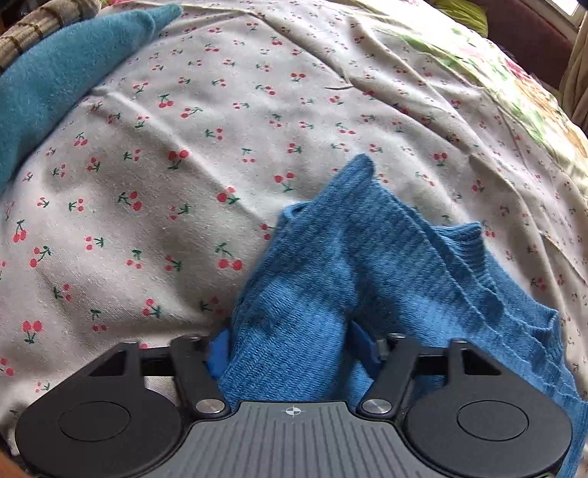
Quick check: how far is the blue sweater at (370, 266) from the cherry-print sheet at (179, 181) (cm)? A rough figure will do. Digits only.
13
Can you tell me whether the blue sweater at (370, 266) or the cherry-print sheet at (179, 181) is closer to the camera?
blue sweater
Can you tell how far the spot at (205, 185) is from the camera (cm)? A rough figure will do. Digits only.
17
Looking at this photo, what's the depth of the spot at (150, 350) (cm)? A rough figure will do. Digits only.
8
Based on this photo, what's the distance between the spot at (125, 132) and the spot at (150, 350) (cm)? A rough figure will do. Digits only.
17
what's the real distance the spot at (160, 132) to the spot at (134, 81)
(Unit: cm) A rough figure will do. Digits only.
9
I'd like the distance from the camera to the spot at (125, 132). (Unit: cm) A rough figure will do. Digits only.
17
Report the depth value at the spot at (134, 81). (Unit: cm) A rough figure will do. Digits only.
20
